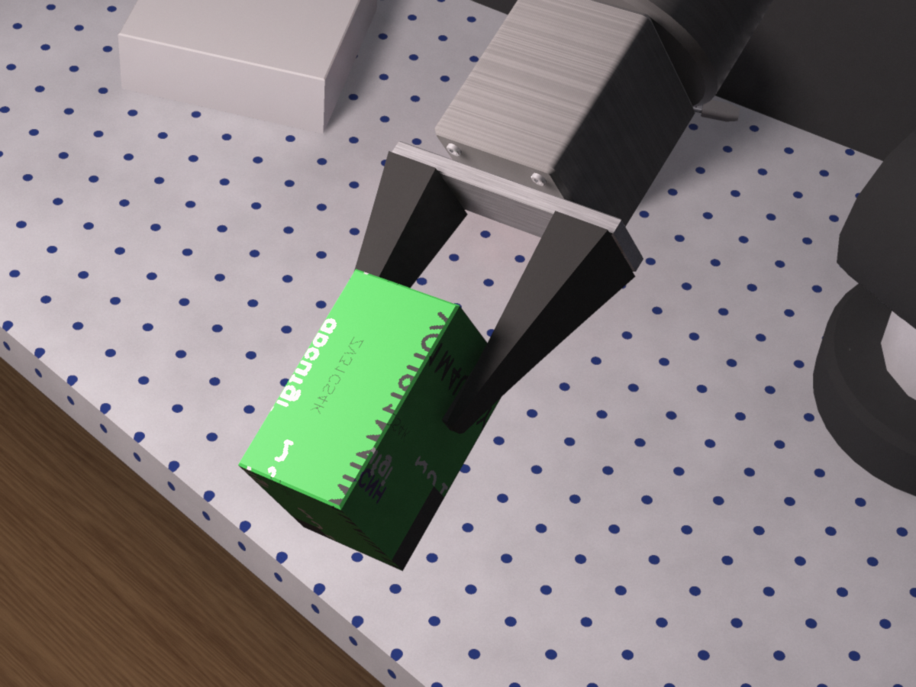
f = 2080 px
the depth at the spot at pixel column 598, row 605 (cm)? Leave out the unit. 93.0
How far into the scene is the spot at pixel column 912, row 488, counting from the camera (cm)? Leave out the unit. 97.5
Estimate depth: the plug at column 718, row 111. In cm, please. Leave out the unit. 114.1
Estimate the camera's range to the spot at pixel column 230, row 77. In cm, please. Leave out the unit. 110.0
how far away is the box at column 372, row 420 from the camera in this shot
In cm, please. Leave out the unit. 62.1
